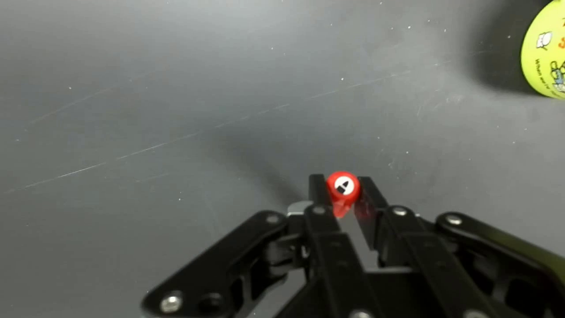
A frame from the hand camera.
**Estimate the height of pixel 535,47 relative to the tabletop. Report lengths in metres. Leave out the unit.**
0.019

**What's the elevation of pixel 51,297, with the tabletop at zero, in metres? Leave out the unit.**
0.000

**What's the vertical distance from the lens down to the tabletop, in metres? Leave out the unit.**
0.282

